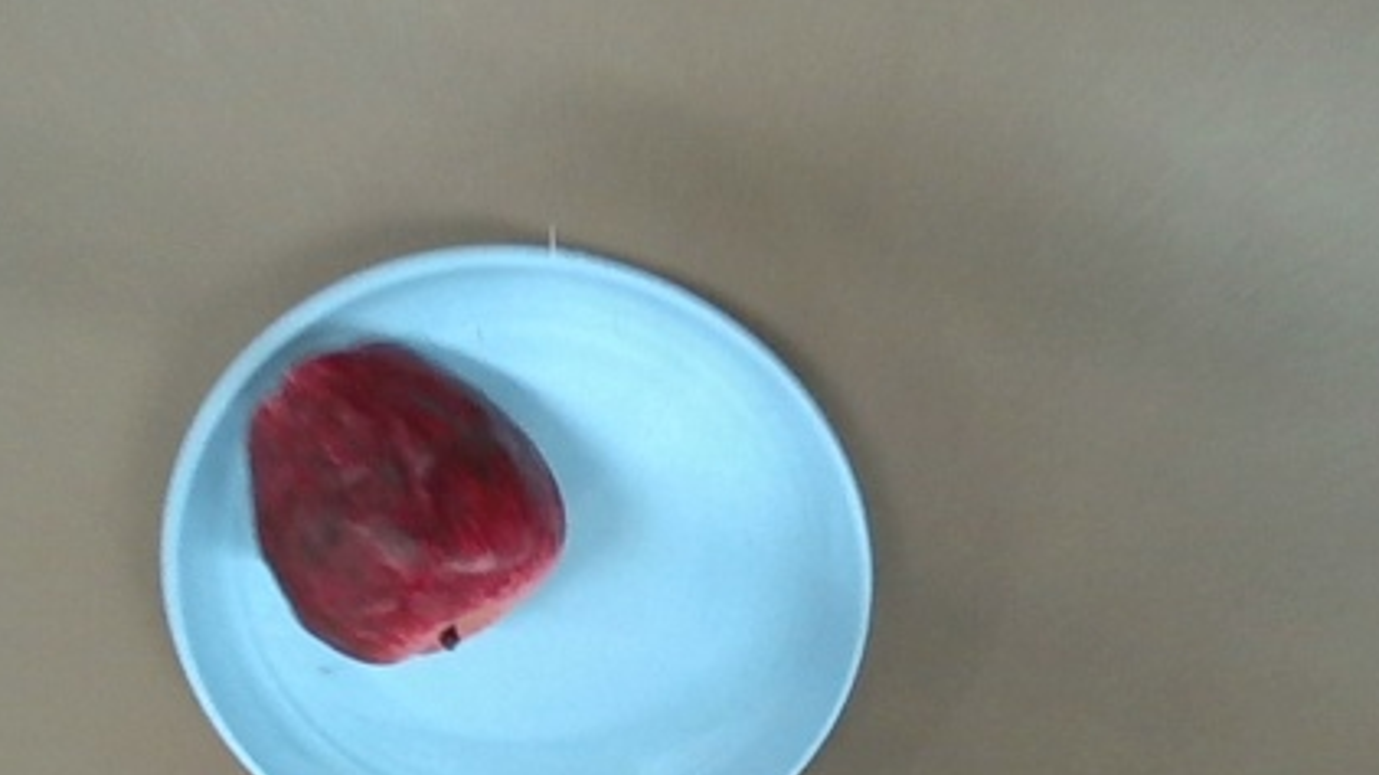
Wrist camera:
The apple located at <413, 515> is approximately 6.9 centimetres in width.
In the real scene, the apple located at <413, 515> and the blue plate located at <629, 717> are separated by 12.6 centimetres, point to point.
The depth of the blue plate is 40.0 centimetres.
